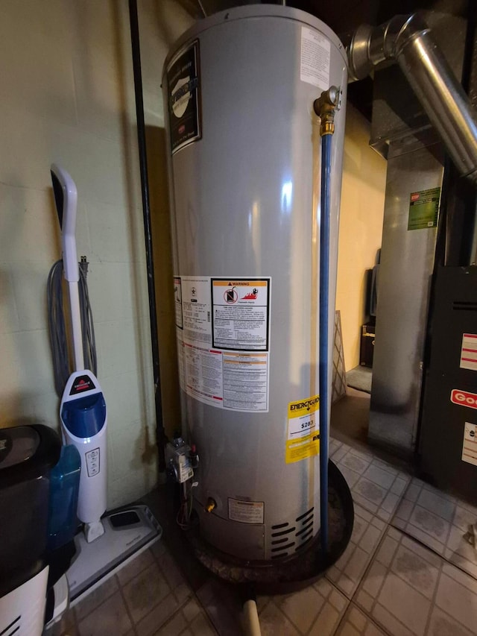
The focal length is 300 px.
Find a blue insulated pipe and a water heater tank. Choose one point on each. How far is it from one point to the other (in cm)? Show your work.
Blue insulated pipe: at (325, 325), depth ≈ 79.7 cm
Water heater tank: at (252, 266), depth ≈ 75.5 cm
Difference across the image ≈ 24.3 cm
Depth difference = 79.7 − 75.5 = 4.2 cm
Distance = √(difference across the image² + depth difference²) = √(24.3² + 4.2²) = 24.7 cm
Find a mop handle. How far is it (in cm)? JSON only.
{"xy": [70, 253], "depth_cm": 85.2}
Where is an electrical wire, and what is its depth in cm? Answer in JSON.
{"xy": [60, 325], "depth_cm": 93.2}
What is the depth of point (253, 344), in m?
0.779
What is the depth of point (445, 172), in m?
1.276
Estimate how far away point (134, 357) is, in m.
1.153
